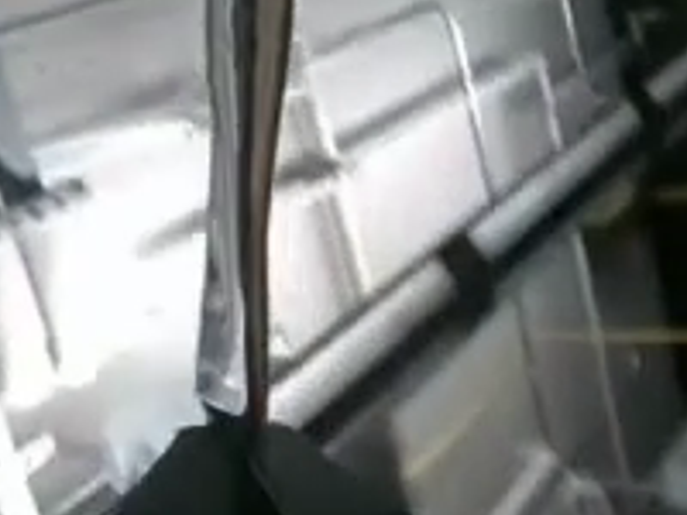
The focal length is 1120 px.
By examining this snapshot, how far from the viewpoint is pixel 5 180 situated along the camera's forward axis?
73.00 inches

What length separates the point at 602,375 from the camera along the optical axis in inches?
158.32

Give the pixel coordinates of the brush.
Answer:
(249, 1)

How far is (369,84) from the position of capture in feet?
10.405

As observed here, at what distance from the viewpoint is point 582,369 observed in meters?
3.924

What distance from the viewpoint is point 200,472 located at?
93 mm

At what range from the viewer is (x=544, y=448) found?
3761mm
